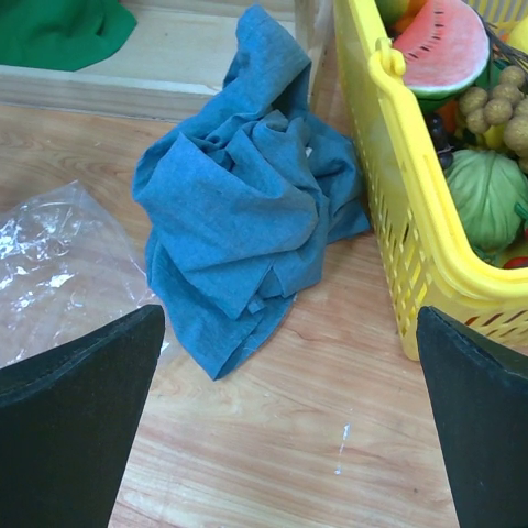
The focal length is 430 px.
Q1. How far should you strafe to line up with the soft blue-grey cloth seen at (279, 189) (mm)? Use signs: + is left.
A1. 14

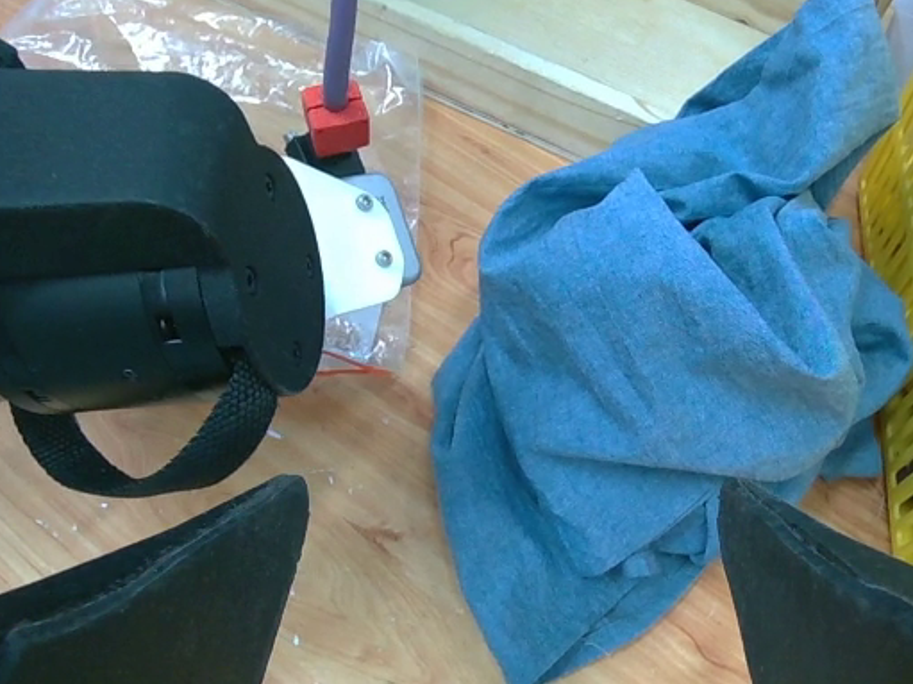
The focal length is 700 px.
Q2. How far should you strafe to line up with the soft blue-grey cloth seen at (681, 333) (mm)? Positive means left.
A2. -57

